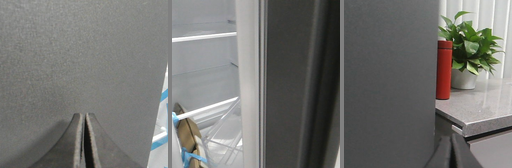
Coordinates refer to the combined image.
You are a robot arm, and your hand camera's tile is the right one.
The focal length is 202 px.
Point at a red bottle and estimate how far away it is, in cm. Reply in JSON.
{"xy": [444, 69], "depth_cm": 80.4}
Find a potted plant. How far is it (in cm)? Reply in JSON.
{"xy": [468, 44], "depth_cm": 96.1}
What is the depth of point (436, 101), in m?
0.82
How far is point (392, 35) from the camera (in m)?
0.38
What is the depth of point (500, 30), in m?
1.48
